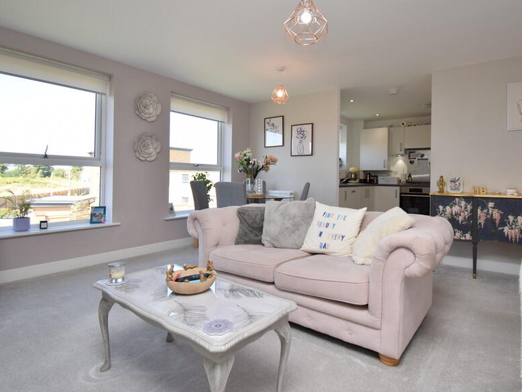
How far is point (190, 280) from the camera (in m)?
1.35
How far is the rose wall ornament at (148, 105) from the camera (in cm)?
372.9
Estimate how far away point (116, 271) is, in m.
1.43
